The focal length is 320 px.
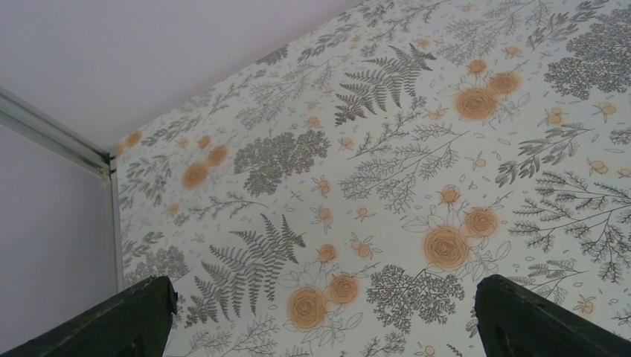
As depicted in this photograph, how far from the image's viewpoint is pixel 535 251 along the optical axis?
0.281 metres

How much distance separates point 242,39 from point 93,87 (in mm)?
227

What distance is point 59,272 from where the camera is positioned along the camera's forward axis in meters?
0.388

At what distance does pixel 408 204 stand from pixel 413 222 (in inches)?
0.79

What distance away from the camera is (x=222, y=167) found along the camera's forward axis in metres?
0.432

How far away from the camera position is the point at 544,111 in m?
0.337

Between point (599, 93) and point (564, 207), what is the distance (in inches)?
5.41

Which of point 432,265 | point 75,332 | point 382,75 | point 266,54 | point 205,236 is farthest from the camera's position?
point 266,54

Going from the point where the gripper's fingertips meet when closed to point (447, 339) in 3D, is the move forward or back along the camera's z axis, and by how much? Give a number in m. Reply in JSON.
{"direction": "forward", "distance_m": 0.175}

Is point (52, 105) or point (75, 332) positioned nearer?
point (75, 332)

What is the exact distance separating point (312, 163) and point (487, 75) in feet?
0.760

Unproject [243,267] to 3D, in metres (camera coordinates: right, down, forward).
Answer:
(-0.081, 0.099, 0.356)

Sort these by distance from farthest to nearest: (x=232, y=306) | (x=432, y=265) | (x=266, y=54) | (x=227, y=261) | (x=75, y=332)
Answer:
(x=266, y=54) > (x=227, y=261) > (x=232, y=306) > (x=432, y=265) > (x=75, y=332)

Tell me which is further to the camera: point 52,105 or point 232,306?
point 52,105

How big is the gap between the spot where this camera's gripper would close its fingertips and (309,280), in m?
0.243

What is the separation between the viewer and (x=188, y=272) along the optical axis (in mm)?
373

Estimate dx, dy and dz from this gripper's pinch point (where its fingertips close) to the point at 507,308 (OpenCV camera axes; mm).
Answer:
(45, -3, -18)

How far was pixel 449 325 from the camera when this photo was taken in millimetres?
275

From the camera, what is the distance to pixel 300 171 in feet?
1.286

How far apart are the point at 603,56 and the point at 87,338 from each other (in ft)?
1.581

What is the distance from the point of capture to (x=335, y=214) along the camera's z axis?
35.3cm

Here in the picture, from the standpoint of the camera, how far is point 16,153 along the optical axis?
0.417 meters

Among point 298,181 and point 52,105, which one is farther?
point 52,105

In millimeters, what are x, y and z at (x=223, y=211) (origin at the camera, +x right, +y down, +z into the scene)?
(-115, 42, 398)

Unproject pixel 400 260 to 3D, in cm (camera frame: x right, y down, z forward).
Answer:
(8.1, 8.0, 31.1)

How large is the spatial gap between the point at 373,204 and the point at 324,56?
24.8 centimetres

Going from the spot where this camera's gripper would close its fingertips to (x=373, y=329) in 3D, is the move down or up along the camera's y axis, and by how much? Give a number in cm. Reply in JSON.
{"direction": "down", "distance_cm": 10.3}
